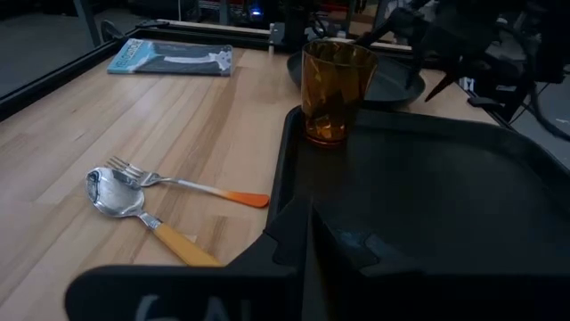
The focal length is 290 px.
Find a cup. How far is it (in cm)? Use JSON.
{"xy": [345, 69], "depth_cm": 31.7}
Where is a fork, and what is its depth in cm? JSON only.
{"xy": [147, 178], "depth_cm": 29.8}
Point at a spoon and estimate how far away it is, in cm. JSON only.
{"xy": [116, 193], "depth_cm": 26.0}
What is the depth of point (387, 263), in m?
0.061
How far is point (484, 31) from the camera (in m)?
0.341
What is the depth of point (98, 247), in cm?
23.4
